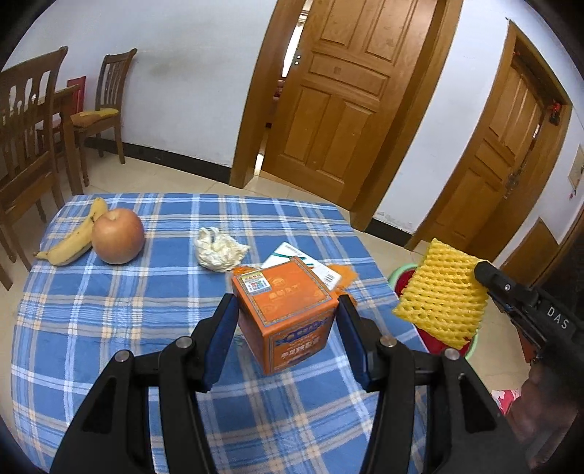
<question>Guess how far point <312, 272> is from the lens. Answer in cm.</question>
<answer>around 12.7cm</answer>
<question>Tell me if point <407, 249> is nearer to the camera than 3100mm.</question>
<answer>yes</answer>
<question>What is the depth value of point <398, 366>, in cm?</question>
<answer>around 6.1cm</answer>
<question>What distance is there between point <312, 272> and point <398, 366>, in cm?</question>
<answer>around 7.4cm</answer>
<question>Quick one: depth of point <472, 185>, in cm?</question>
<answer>around 133.0cm</answer>
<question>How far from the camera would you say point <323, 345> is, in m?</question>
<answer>around 0.130m</answer>
